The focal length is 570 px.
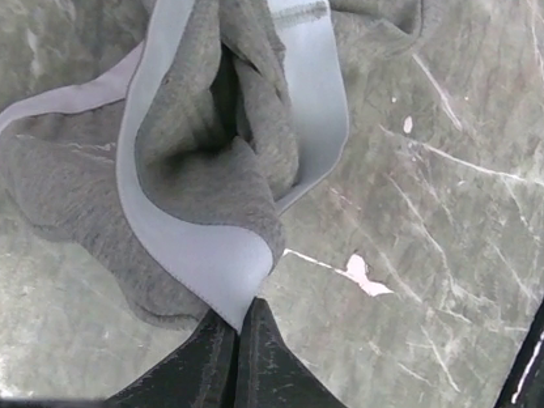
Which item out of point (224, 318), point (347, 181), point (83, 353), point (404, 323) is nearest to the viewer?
point (224, 318)

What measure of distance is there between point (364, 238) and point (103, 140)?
0.141 metres

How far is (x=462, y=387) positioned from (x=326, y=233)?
134 mm

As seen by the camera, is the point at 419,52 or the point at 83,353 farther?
the point at 419,52

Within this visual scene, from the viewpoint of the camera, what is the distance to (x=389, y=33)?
0.914 ft

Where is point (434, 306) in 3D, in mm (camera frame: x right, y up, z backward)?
(92, -59, -318)

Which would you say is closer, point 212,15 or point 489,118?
point 212,15

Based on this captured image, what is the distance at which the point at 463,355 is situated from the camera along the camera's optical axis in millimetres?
328

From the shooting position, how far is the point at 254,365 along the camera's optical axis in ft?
0.305

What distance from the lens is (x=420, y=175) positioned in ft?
0.999

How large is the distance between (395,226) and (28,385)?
19.8cm

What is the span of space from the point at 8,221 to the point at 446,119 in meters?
0.223

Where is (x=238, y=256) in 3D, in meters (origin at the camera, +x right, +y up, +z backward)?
(-0.008, -0.013, -0.140)

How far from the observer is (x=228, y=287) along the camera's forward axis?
0.135m

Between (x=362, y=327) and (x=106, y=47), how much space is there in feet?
0.622

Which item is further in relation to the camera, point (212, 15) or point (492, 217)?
point (492, 217)

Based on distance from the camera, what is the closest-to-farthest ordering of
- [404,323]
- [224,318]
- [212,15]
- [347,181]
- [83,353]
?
[224,318], [212,15], [83,353], [347,181], [404,323]

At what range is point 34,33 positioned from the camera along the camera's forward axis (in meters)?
0.238

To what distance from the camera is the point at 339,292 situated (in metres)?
0.297

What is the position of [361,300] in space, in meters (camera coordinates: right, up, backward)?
(0.048, -0.052, -0.302)

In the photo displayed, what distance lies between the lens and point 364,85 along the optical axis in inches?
11.35

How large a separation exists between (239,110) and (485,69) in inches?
6.59

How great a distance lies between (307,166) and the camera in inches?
9.12
